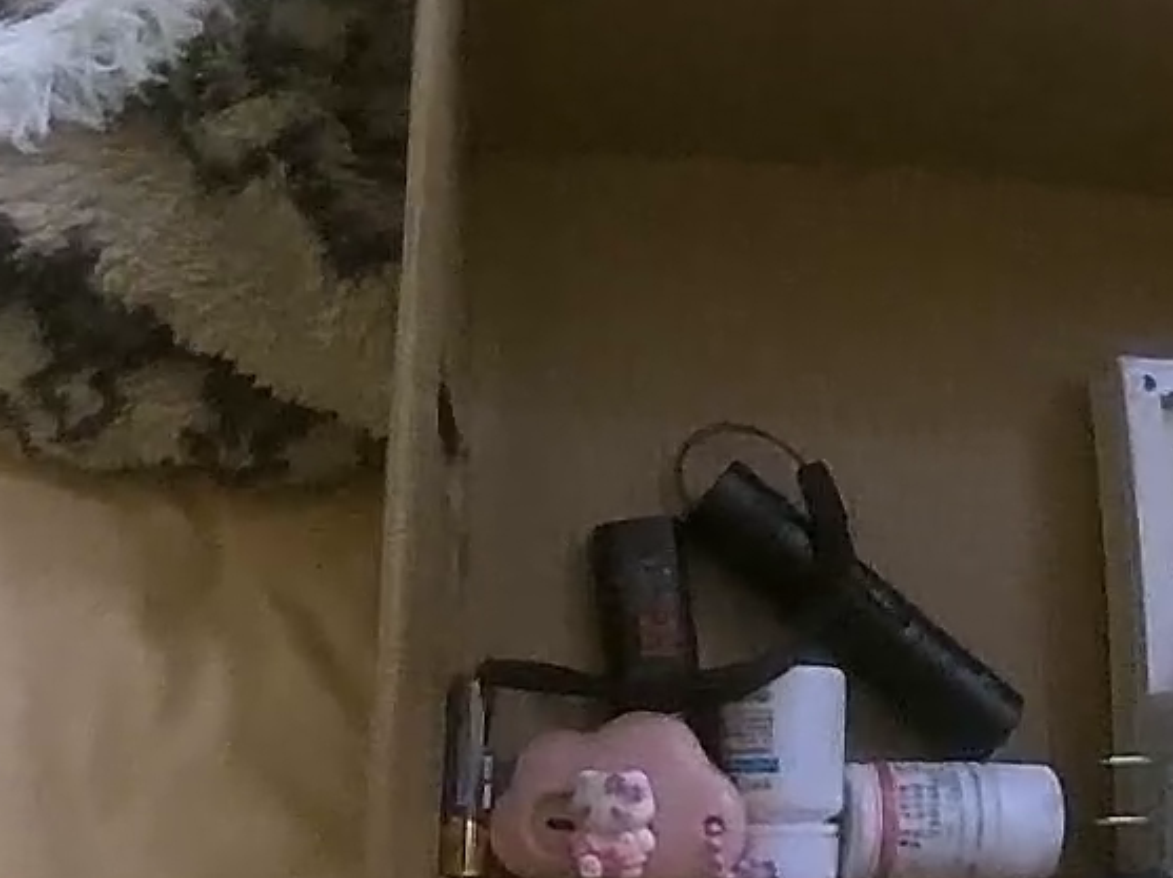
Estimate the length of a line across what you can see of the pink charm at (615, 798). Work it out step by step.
Physical span ≈ 5.1 cm
Edges: (504, 792), (743, 807)
Span in the image = √((743 − 504)² + (807 − 792)²) = 239 px
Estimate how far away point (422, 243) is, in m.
0.206
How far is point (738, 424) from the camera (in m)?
0.300
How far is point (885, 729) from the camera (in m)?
0.280
